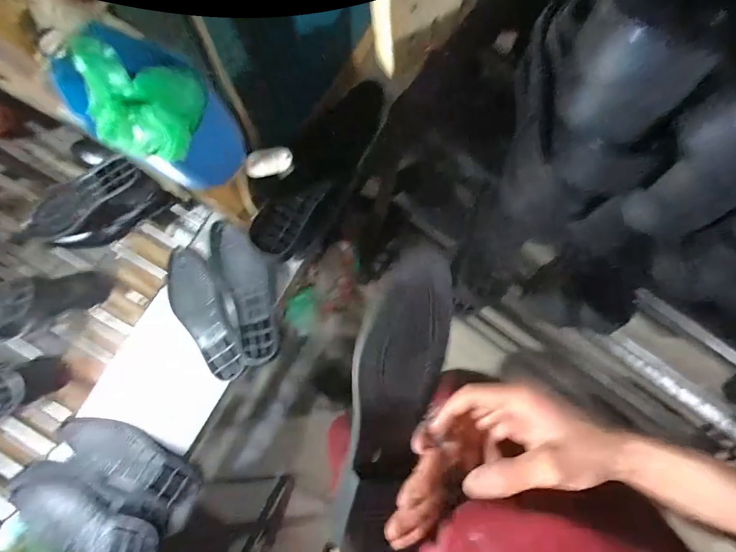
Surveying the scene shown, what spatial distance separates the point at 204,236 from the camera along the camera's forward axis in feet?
2.513

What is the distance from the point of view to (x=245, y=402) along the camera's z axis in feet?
4.959

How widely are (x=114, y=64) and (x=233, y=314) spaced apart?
52.7 cm

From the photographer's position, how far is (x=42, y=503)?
2.304 ft

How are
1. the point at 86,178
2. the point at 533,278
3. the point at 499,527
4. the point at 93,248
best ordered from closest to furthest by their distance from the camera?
the point at 499,527, the point at 533,278, the point at 86,178, the point at 93,248

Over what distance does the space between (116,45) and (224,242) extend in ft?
1.651

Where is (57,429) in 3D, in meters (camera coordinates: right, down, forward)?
(-0.662, 0.327, 0.768)

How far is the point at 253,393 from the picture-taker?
152.0 cm

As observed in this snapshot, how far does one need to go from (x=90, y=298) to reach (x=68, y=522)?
0.453 meters

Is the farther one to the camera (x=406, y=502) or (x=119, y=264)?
(x=119, y=264)

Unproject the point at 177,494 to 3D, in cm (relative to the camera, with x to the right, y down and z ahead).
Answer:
(-37.0, 42.5, 69.9)

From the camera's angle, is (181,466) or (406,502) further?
(181,466)

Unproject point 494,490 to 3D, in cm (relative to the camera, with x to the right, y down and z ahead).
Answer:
(10.1, 17.1, 28.8)

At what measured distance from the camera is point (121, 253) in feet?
2.806

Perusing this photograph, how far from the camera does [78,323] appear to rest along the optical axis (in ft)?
2.741

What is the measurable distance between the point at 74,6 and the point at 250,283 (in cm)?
52.6

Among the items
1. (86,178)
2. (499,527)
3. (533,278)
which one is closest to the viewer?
(499,527)

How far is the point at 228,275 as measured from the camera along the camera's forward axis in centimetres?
73.5

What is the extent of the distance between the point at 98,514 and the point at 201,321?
0.421 m

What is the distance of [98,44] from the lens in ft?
0.806

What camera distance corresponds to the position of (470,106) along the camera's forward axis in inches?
30.70

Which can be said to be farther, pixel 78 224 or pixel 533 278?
pixel 78 224

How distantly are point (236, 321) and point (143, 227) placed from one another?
14.27 inches
